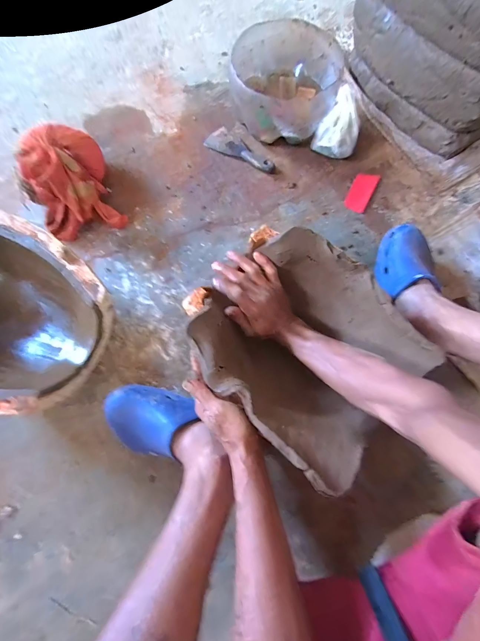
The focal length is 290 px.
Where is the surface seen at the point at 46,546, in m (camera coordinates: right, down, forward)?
(-0.318, 0.372, 0.480)

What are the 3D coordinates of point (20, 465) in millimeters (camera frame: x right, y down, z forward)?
(-387, 255, 513)

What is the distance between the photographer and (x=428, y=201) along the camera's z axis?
644 mm

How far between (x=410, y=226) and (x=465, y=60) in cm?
31.5

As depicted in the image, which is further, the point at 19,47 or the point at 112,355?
the point at 19,47

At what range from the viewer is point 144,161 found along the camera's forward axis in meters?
0.684

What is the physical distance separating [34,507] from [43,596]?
12.8 cm

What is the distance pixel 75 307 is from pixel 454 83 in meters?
0.842

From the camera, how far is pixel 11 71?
756mm

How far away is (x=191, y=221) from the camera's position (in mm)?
652

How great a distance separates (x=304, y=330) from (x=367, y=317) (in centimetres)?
10.0

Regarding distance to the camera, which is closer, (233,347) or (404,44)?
(233,347)

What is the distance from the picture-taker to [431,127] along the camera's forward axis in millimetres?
664

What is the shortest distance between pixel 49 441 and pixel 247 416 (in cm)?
38.6

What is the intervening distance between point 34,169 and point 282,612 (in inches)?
29.97

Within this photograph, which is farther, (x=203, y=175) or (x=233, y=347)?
(x=203, y=175)

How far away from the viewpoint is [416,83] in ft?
2.043

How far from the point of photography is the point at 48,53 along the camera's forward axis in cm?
78.0

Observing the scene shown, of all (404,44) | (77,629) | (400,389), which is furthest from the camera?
(404,44)

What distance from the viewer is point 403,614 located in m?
0.331

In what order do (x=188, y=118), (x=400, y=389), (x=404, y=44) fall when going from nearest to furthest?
(x=400, y=389) → (x=404, y=44) → (x=188, y=118)

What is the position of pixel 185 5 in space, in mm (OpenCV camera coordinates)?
(-156, -903, 835)

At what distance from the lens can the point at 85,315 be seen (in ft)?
1.768
